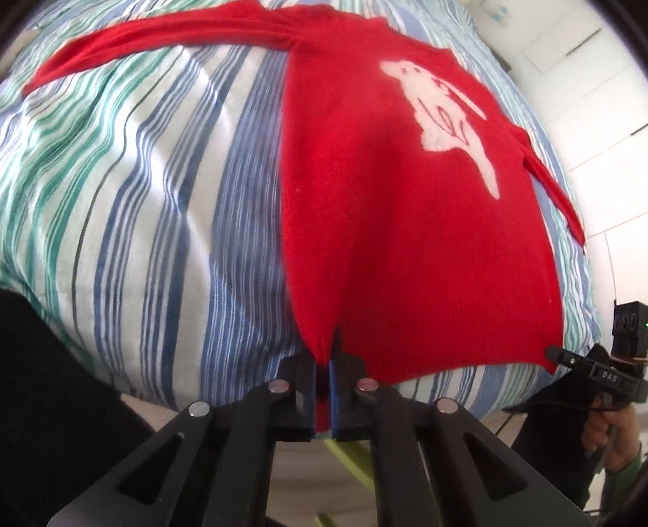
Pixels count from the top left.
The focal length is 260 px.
> Where in the image can you see a white rabbit motif?
(440,118)
> Point to a bright red knit sweater.
(389,226)
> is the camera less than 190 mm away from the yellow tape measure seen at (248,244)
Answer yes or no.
I can't find the yellow tape measure in this picture.
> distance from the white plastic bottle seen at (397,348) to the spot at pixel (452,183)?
I don't see a white plastic bottle.
> I want to know how far the bedcover seen at (135,193) is from the camera.
99 mm
